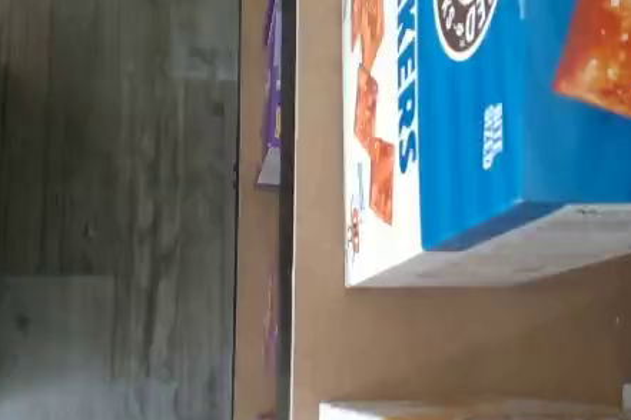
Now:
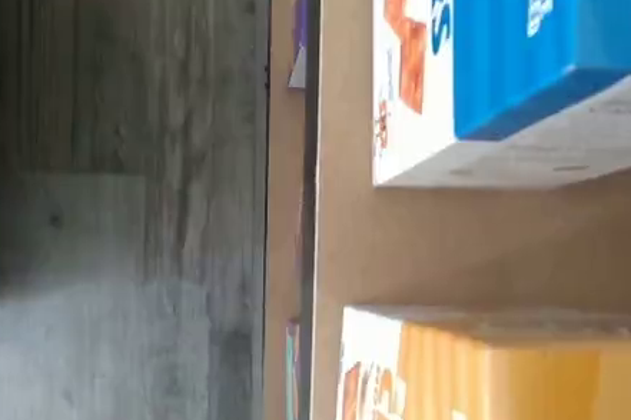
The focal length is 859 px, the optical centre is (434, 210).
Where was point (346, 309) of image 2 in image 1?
[322, 405]
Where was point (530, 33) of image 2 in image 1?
[485, 166]
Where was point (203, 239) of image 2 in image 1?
[172, 336]
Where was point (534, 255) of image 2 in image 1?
[499, 348]
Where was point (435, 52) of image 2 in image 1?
[403, 170]
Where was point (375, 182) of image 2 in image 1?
[348, 284]
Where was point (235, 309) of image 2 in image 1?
[203, 407]
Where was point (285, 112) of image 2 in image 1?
[254, 208]
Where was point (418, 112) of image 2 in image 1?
[388, 223]
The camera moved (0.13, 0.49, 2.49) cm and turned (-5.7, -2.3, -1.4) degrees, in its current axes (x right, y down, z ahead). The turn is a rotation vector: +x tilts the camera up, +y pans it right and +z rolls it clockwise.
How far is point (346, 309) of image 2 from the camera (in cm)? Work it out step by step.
In image 1: (322, 405)
Lens distortion: small
Without the rotation = (322, 405) rotated by (5.7, 2.3, 1.4) degrees = (355, 314)
Parallax in x = 355 - 346 = 9 px, too small to triangulate
Estimated depth ≈ 31.8 cm
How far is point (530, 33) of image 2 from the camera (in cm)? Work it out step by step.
In image 1: (485, 166)
Lens distortion: small
Without the rotation = (485, 166) rotated by (5.7, 2.3, 1.4) degrees = (523, 81)
Parallax in y = 81 - 33 = 48 px
Pixels from centre = 81 - 210 = -129 px
Depth = (focal length * move down - pixels from centre * move ahead) / parallax = (859 * 0.49 - (-129) * 2.49) / 48 = (420.91 - (-321.21)) / 48 = 742.12 / 48 = 15.5 cm
